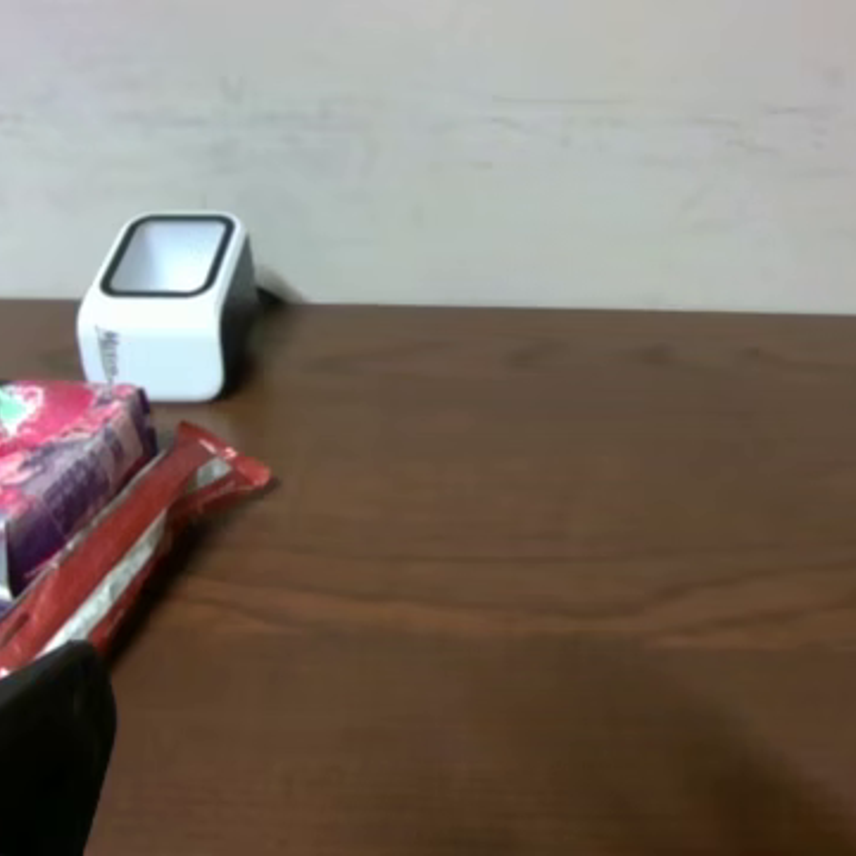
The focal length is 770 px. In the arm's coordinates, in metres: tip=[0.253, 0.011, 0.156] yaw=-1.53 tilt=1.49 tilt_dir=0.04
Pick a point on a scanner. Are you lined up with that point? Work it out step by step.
Scanner: pixel (170, 303)
Going straight down, the gripper lands: below the picture
Error right in the picture ≈ -0.188 m
Error up in the picture ≈ 0.363 m
Picture right, in the arm's axes = (cos(yaw), sin(yaw)) = (cos(-1.53), sin(-1.53)) = (0.041, -0.999)
Picture up, in the arm's axes = (-sin(yaw), cos(yaw)) = (0.999, 0.041)
Move = error right * picture right + error up * picture up = -0.188 * (0.041, -0.999) + 0.363 * (0.999, 0.041) = (0.355, 0.203) m
Target = tip + move = (0.253, 0.011) + (0.355, 0.203) = (0.608, 0.214) m
Distance to move = sqrt(0.355^2 + 0.203^2) = 0.409 m
Lined up (within 0.02 m)? 0.409 >= 0.02, so no
